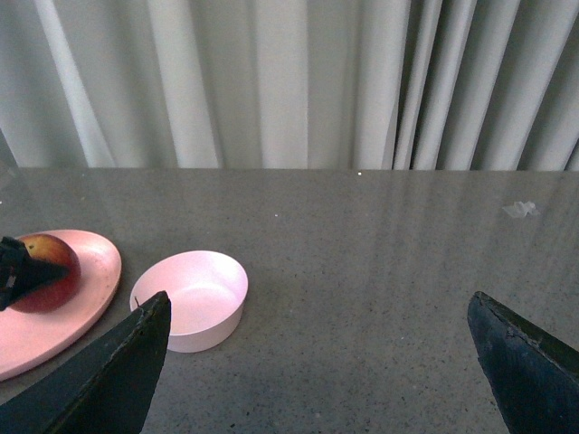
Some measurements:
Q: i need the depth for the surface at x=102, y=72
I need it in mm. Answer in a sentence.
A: The surface at x=102, y=72 has a depth from the camera of 623 mm.
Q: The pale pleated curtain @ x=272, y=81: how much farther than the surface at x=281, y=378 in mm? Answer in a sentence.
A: In this image, the pale pleated curtain @ x=272, y=81 is behind the surface at x=281, y=378 by roughly 284 mm.
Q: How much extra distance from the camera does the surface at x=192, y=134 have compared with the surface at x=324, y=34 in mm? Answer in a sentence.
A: Subtracting the depth of the surface at x=324, y=34 from that of the surface at x=192, y=134 gives 103 mm.
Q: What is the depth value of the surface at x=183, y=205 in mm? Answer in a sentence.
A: The camera is separated from the surface at x=183, y=205 by 601 mm.
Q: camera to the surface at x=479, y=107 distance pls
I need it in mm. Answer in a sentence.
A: From the lens, the surface at x=479, y=107 is about 615 mm away.
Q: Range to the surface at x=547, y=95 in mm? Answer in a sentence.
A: Seen from the camera, the surface at x=547, y=95 lies at a depth of 626 mm.
